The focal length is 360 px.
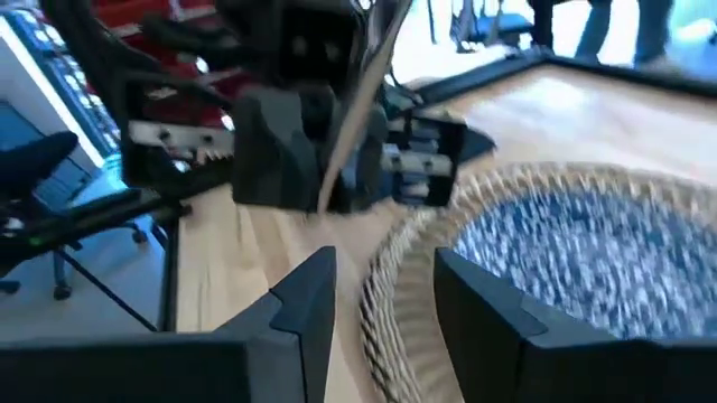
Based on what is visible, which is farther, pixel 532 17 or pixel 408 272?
pixel 532 17

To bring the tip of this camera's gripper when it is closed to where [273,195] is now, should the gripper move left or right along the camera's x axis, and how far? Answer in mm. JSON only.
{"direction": "left", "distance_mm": 44}

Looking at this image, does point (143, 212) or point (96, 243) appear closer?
point (143, 212)

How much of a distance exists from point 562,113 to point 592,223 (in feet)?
0.849

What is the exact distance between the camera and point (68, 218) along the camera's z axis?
1.795ft

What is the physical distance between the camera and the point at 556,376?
0.051 m

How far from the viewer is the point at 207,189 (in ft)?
1.923

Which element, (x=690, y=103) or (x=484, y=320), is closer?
(x=484, y=320)

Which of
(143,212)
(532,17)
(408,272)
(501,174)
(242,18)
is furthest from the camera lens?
(532,17)

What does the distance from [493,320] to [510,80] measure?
721mm

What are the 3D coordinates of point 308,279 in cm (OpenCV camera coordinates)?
(-1.1, 1.7, 8.1)

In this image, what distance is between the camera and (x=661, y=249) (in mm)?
308

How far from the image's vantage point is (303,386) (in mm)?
65

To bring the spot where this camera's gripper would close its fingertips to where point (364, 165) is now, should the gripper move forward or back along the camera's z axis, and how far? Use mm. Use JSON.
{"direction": "forward", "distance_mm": 85}

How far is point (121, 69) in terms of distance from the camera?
0.453m

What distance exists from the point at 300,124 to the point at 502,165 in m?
0.373

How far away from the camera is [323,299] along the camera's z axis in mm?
79

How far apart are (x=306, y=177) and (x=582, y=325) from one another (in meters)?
0.098

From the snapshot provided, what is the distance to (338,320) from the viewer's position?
0.321 metres

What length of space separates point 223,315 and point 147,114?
24.7cm

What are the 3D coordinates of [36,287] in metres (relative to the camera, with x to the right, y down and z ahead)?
(-1.603, 0.423, 1.778)

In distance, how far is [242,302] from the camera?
0.375 m

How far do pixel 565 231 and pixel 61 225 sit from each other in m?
0.676

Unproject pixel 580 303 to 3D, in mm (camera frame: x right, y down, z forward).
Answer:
(175, 81, 283)

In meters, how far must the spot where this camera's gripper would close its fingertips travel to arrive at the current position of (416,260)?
0.259

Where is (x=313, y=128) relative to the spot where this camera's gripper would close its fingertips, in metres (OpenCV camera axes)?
(-0.032, -0.054, 0.063)

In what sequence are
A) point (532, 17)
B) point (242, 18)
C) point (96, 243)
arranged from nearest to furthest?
point (242, 18) → point (532, 17) → point (96, 243)
